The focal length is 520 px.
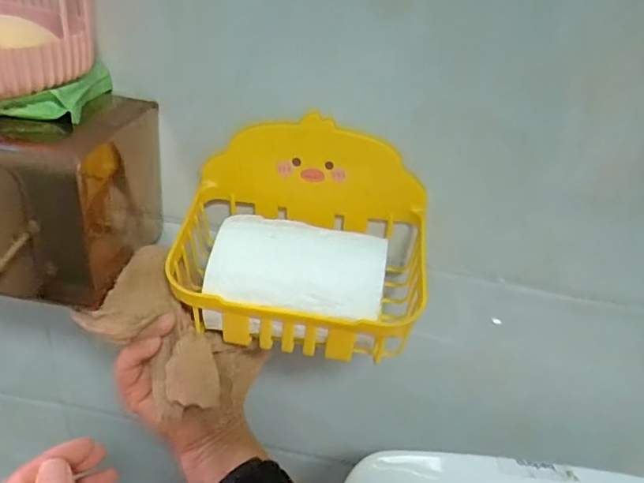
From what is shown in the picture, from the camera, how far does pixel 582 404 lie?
575 mm

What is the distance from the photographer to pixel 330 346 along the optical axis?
37.4 centimetres

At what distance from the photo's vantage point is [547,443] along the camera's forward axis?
0.623 meters

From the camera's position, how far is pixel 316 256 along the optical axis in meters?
0.365

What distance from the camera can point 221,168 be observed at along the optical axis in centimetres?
41.7

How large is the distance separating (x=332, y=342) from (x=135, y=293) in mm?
147

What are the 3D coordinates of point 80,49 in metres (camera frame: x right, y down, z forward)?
(-0.157, -0.125, 0.337)

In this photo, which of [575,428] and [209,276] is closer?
[209,276]

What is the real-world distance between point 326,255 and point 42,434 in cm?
81.7

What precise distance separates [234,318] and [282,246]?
2.45 inches

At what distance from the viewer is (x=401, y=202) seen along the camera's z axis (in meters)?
0.407

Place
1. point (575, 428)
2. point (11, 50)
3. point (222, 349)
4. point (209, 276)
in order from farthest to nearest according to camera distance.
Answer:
1. point (575, 428)
2. point (222, 349)
3. point (209, 276)
4. point (11, 50)

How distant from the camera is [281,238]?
1.220 feet

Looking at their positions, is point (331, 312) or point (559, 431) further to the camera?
point (559, 431)

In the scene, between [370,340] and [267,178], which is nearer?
[370,340]

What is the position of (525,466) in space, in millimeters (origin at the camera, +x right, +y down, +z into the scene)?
(182, 201, 464)

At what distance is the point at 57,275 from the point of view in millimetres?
359

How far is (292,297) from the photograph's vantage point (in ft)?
1.166

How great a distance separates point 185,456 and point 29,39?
0.986ft

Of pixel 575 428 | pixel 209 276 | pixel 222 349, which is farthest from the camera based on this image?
pixel 575 428

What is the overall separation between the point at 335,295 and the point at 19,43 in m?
0.244

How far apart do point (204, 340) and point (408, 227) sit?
18.6 centimetres

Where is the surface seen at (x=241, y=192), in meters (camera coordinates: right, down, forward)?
(-0.066, -0.041, 0.428)
